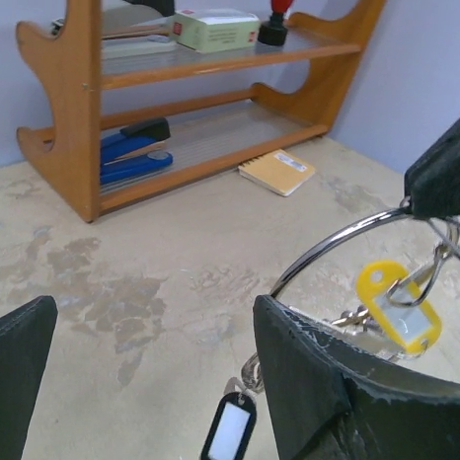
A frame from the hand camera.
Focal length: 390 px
If someone denied that the blue stapler at (x=120, y=160) is nearer the camera than the white label at (x=234, y=420), would they be right or wrong?
=> right
Does moving the white label at (x=234, y=420) rightward, as the camera sees it, eat into the gap between it and the yellow key at (x=414, y=328)?
=> yes
If the white label at (x=234, y=420) is going to bump into the blue stapler at (x=120, y=160) by moving sideways, it has to move which way in the picture, left or right?
=> left
Where should a robot be, right or left of the yellow key at (x=414, y=328), to push it away from the side edge of the picture it's nearest?
=> right
Of the statements the blue stapler at (x=120, y=160) is nearer or the yellow key at (x=414, y=328) is nearer, regarding closeness to the lens, which one holds?
=> the yellow key is nearer
